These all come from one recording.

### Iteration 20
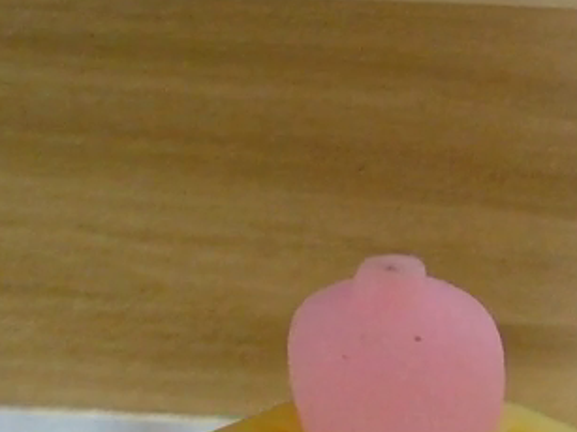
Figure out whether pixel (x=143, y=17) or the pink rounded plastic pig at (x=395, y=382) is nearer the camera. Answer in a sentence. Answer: Depth-wise, of the pink rounded plastic pig at (x=395, y=382) and pixel (x=143, y=17), the nearer is the pink rounded plastic pig at (x=395, y=382).
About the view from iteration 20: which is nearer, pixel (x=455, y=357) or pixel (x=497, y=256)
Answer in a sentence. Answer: For pixel (x=455, y=357) versus pixel (x=497, y=256), closer to the camera is pixel (x=455, y=357).

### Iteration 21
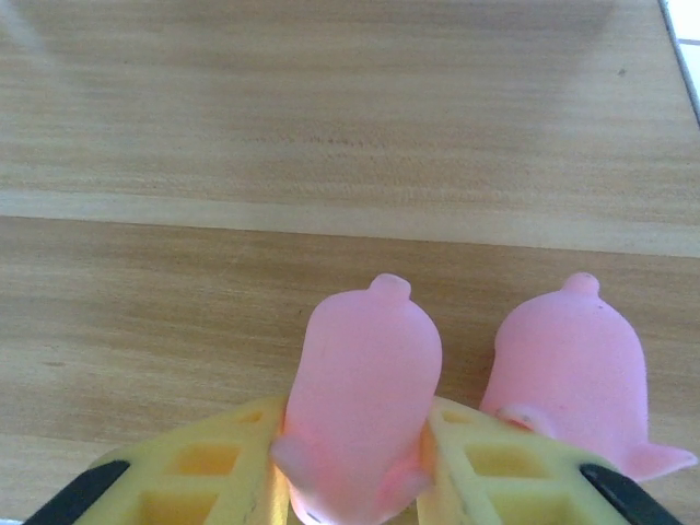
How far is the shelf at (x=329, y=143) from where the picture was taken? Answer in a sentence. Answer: From the lens, the shelf at (x=329, y=143) is about 13.8 cm away.

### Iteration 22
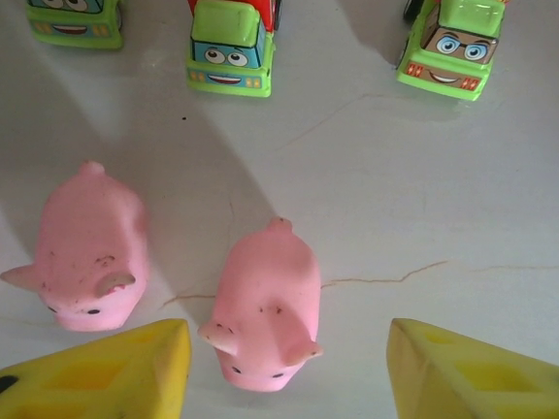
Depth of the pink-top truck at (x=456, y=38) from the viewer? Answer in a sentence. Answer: Judging by eye, the pink-top truck at (x=456, y=38) is 11.6 cm from the camera.
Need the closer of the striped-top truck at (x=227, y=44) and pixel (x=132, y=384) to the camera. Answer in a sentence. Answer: The striped-top truck at (x=227, y=44) and pixel (x=132, y=384) differ in depth, and the closer of them is pixel (x=132, y=384).
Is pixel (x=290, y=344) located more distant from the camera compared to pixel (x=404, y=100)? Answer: No

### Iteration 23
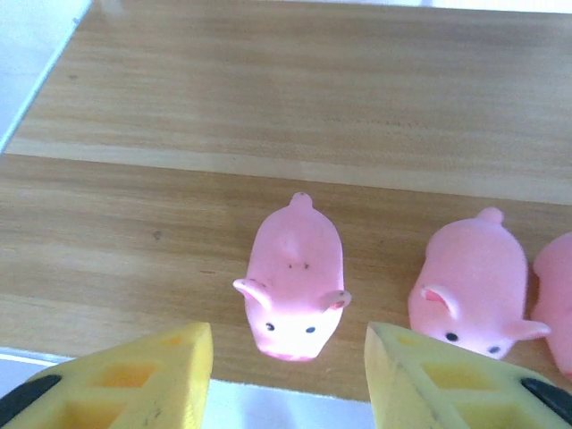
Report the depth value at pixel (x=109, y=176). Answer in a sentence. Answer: Looking through the camera, pixel (x=109, y=176) is about 15.0 cm away.
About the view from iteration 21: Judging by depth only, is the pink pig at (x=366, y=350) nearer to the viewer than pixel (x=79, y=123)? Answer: Yes
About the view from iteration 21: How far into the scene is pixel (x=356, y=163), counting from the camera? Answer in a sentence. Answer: The scene depth at pixel (x=356, y=163) is 13.5 cm.
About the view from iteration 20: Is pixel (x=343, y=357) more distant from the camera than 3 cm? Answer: Yes
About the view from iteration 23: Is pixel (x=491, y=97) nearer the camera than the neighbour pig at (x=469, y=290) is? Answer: No
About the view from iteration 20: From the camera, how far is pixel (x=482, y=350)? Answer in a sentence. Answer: Relative to the camera, pixel (x=482, y=350) sits at a depth of 7.5 cm.
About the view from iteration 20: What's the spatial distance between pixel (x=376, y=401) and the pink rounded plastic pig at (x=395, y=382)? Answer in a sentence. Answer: The estimated distance from the pink rounded plastic pig at (x=395, y=382) to pixel (x=376, y=401) is 0.3 cm.
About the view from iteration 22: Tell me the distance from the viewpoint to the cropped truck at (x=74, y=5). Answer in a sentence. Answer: The z-distance from the camera to the cropped truck at (x=74, y=5) is 12.3 cm.
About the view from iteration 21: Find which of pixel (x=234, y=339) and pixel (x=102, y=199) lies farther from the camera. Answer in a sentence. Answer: Between pixel (x=234, y=339) and pixel (x=102, y=199), the greater distance from the camera belongs to pixel (x=102, y=199).
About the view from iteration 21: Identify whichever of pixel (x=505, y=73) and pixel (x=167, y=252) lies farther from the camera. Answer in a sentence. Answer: When pixel (x=505, y=73) and pixel (x=167, y=252) are compared by camera distance, the farther is pixel (x=505, y=73).
